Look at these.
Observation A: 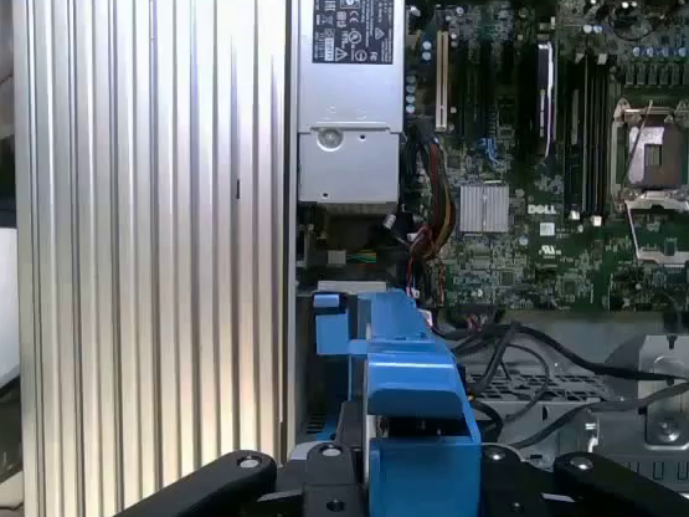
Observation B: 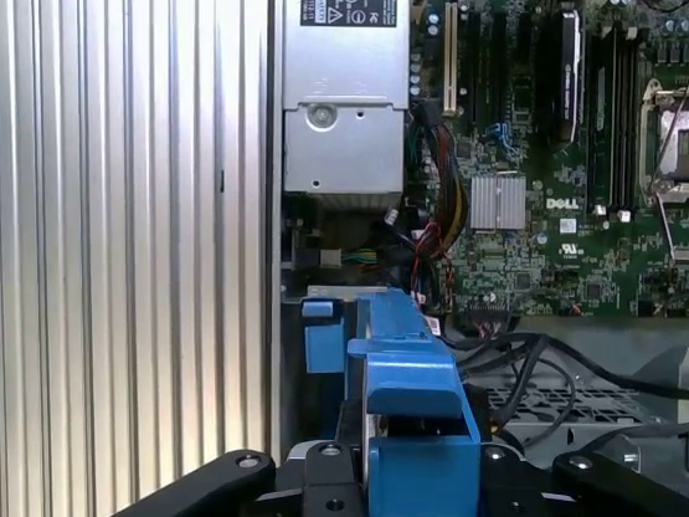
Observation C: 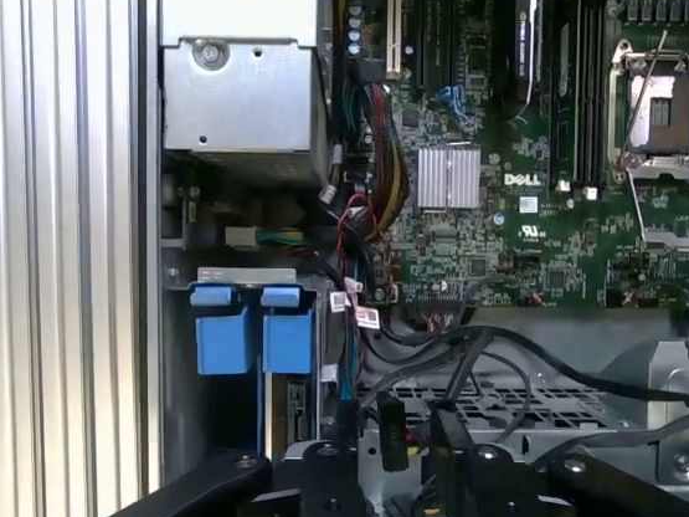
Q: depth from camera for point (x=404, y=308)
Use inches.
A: 14.1 inches
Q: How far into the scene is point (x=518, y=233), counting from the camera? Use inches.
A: 13.9 inches
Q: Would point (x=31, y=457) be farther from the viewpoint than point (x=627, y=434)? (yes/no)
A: yes
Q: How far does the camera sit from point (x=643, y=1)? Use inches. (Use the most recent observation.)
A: 13.6 inches
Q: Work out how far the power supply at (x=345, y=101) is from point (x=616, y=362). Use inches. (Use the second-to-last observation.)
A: 12.7 inches
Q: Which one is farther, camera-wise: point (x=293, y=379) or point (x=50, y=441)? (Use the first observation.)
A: point (x=50, y=441)
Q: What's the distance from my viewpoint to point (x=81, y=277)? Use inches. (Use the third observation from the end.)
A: 18.8 inches
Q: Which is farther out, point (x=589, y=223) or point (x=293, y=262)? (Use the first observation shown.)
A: point (x=589, y=223)
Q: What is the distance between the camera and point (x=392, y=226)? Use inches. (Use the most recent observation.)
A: 13.9 inches
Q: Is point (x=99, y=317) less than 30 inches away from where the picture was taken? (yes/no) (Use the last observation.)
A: yes
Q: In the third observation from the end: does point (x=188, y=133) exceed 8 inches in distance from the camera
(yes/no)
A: yes
